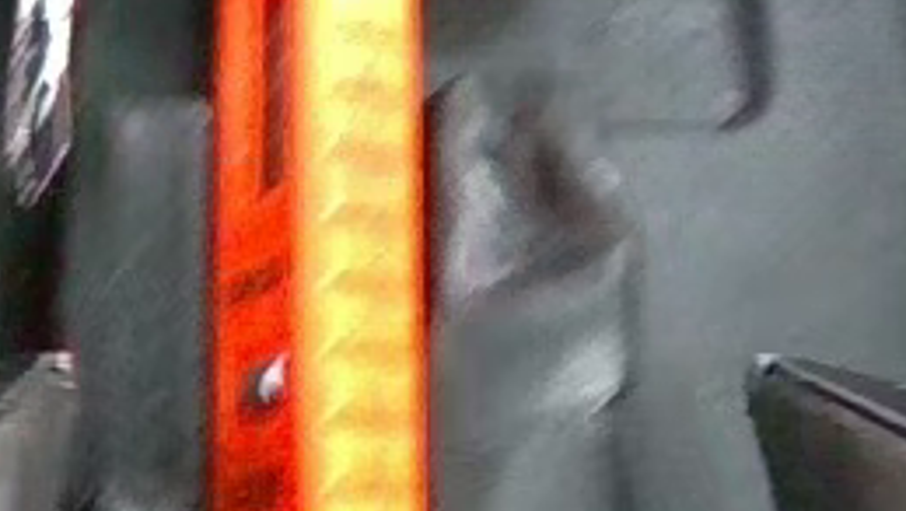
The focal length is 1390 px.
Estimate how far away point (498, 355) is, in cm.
10.4
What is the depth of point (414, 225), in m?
0.11
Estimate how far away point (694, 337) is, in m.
0.12
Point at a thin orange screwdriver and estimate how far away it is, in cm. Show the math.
Position in the image: (327, 117)
Edges: (215, 94), (425, 94)
Span in the image = 425 - 215 = 210 px
Actual span ≈ 1.7 cm
Distance = focal length × actual span / span in the image = 1390 × 1.7 / 210 = 11.3 cm
